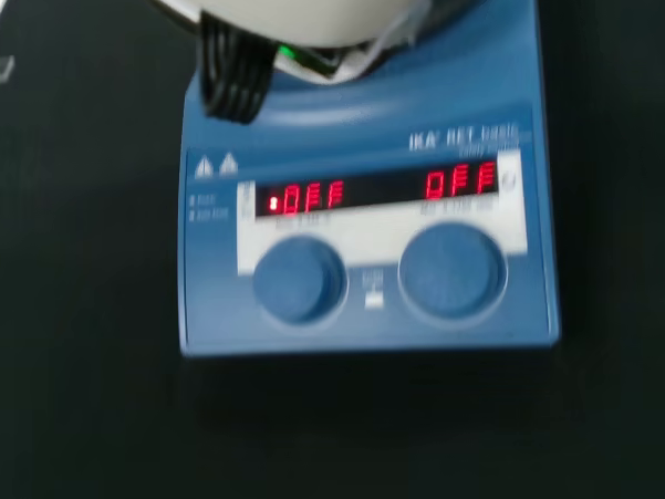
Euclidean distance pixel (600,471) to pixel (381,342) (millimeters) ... 91
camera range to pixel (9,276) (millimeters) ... 384
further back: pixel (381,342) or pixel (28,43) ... pixel (28,43)
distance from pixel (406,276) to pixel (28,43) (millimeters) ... 373
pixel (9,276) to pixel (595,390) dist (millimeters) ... 310
